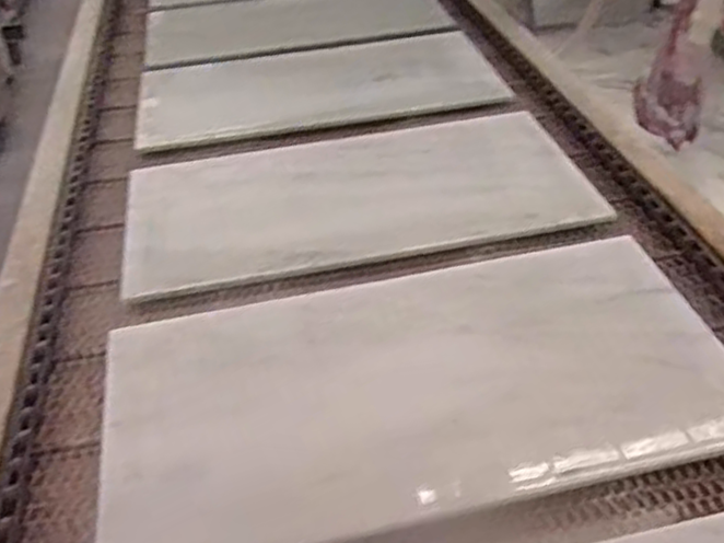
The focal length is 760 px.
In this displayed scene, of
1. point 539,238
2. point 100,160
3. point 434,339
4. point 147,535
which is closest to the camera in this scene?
point 147,535

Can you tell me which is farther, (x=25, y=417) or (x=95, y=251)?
(x=95, y=251)

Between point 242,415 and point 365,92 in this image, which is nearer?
point 242,415

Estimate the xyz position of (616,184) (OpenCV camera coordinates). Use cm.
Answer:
(33.2, -11.4, 99.1)

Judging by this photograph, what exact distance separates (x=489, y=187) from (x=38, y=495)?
0.642m

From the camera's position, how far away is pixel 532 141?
3.453ft

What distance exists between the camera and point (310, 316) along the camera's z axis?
0.792 m

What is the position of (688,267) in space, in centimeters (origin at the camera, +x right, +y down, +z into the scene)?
(36.8, -0.4, 85.6)

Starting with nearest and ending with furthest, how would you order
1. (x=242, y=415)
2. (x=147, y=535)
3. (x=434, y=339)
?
(x=147, y=535)
(x=242, y=415)
(x=434, y=339)

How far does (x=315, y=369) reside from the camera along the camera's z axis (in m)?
0.738

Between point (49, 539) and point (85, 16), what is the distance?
1.261 meters

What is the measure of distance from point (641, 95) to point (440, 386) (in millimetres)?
1819

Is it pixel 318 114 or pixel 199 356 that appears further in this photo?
pixel 318 114

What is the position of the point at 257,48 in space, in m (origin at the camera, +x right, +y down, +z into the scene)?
(-0.193, -0.412, 1.406)

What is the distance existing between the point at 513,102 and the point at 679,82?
1.217 metres

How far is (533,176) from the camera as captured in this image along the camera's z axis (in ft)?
3.300

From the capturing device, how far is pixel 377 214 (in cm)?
98.0

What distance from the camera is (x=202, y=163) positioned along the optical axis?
1.083 m

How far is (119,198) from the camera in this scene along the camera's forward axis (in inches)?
41.35

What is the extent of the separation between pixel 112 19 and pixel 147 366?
3.443ft

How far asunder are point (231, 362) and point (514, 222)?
1.321 ft

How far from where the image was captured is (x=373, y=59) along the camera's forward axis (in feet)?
4.016

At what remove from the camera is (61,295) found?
872 millimetres
